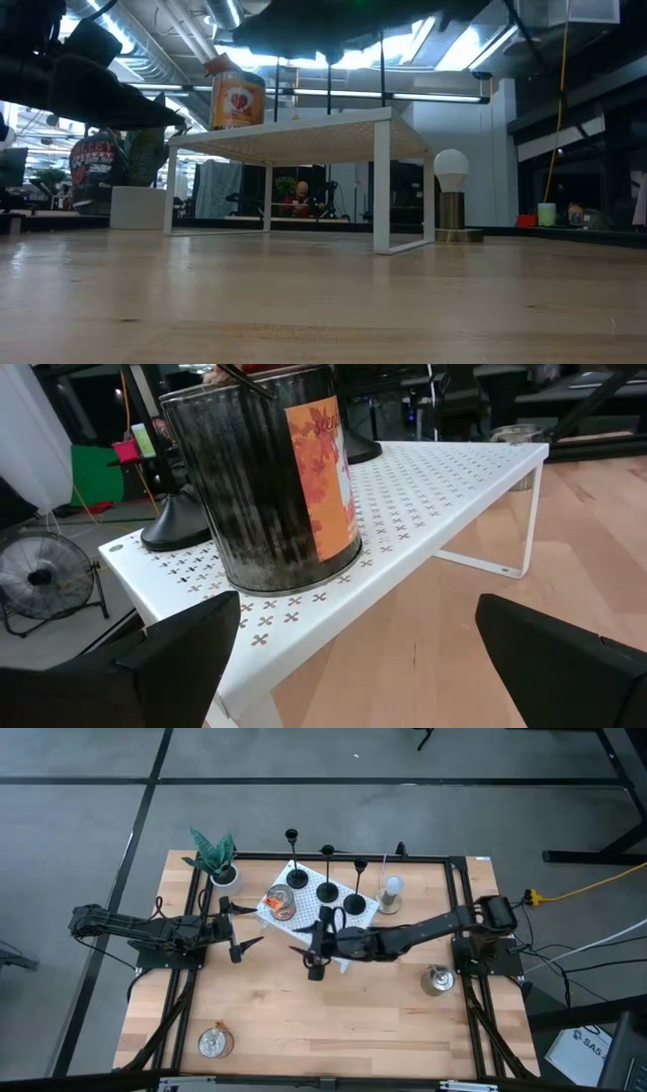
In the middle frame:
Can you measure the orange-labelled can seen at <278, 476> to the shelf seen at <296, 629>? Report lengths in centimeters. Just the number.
6.0
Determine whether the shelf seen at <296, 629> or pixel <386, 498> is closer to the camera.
shelf seen at <296, 629>
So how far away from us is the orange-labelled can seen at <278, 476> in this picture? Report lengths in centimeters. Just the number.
12.6
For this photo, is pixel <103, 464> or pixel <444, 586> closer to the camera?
pixel <444, 586>
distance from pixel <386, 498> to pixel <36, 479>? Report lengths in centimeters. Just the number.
220.6
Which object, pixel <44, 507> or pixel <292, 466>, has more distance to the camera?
pixel <44, 507>
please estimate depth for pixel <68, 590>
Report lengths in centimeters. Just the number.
128.0
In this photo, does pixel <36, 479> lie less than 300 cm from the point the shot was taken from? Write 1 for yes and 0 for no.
1
